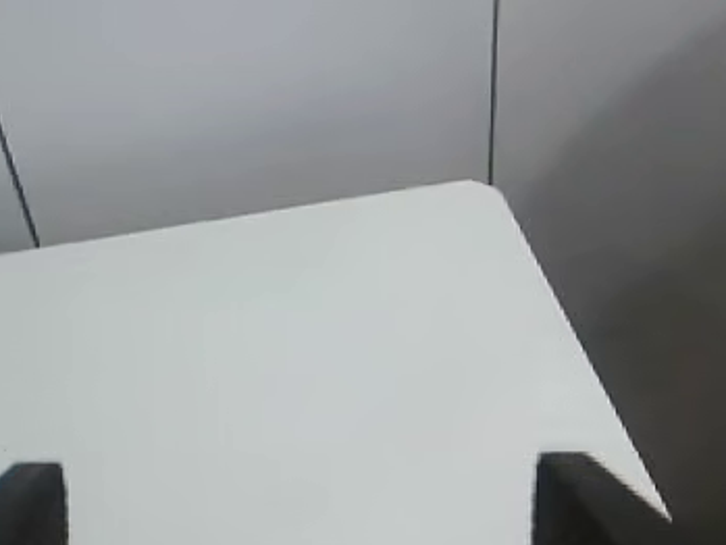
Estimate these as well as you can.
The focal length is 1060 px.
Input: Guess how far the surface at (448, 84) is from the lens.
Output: About 770 millimetres.
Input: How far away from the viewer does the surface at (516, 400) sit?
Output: About 622 millimetres.
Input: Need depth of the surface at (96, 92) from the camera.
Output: About 717 millimetres.
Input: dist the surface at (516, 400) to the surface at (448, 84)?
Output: About 257 millimetres.
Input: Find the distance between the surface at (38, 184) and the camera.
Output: About 748 millimetres.
